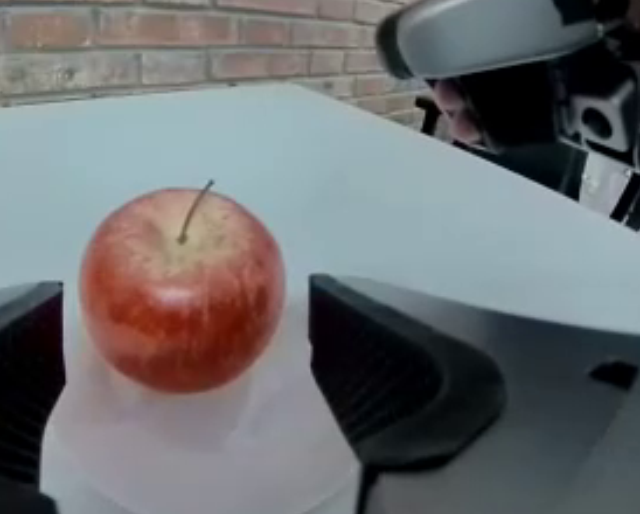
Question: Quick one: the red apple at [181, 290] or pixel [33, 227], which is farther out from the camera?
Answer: Pixel [33, 227].

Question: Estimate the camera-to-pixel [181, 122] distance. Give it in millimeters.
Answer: Roughly 363 mm.

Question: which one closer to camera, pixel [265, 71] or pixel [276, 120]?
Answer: Pixel [276, 120].

